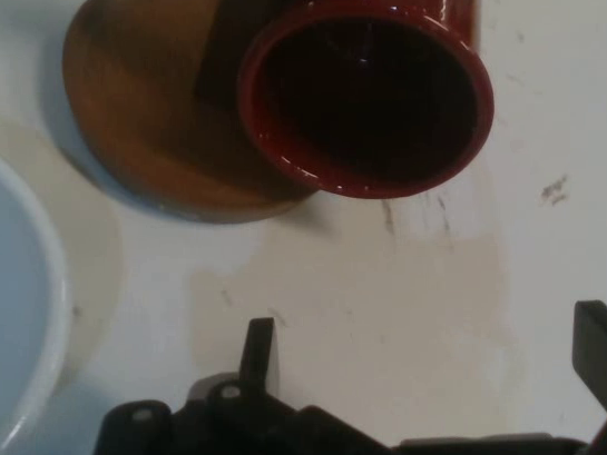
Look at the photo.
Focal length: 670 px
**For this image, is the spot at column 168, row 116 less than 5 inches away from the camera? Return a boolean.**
false

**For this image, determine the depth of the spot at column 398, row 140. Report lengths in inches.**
The image puts the spot at column 398, row 140 at a depth of 12.2 inches.

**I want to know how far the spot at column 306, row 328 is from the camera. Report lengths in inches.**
The camera is separated from the spot at column 306, row 328 by 12.2 inches.

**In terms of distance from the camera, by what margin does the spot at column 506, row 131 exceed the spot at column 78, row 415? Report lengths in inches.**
The range offset of the spot at column 506, row 131 beyond the spot at column 78, row 415 is 5.5 inches.

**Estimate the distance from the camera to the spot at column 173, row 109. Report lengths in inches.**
The distance from the camera to the spot at column 173, row 109 is 12.8 inches.

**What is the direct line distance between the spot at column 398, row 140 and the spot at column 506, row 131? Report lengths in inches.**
The straight-line distance between the spot at column 398, row 140 and the spot at column 506, row 131 is 4.9 inches.

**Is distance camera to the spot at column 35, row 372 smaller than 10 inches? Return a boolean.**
true

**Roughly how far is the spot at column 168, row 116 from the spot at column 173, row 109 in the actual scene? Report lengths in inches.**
distance from the spot at column 168, row 116 to the spot at column 173, row 109 is roughly 0.2 inches

